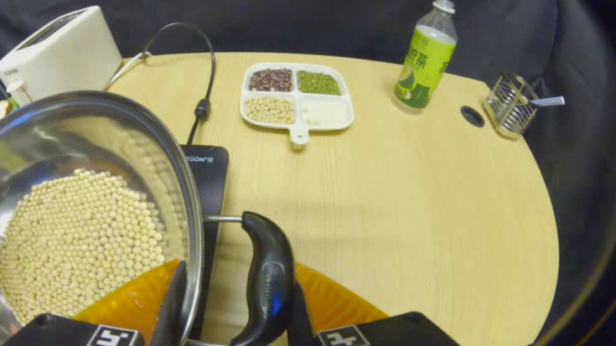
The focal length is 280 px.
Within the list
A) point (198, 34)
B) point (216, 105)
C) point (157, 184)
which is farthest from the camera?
point (198, 34)

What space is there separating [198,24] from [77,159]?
43.9 cm

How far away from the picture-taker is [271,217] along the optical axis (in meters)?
0.282

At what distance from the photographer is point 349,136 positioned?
369 millimetres

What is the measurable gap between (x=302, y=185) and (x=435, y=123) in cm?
27.2

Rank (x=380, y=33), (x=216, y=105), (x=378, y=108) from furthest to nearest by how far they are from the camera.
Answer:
(x=380, y=33) > (x=378, y=108) > (x=216, y=105)

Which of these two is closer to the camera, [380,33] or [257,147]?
[257,147]

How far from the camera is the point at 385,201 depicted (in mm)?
315

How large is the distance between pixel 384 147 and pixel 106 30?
1.685 feet

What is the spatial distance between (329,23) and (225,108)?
334mm

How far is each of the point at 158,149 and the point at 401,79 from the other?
0.383m

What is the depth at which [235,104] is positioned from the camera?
37.2 cm

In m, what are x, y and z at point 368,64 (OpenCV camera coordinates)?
(0.135, -0.240, 0.496)

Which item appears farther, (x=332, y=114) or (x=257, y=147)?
(x=332, y=114)

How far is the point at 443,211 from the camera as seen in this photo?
1.043ft

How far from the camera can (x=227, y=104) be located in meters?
0.370

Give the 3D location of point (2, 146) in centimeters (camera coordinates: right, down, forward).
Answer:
(-25.6, -2.3, 11.6)

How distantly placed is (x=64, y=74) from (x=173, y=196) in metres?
0.305

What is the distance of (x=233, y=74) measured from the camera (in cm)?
41.2

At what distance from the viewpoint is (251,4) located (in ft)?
1.413

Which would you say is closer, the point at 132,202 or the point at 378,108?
the point at 132,202

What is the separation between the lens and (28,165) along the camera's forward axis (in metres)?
0.142

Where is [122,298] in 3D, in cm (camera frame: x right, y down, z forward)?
(-7.1, 6.2, 8.0)
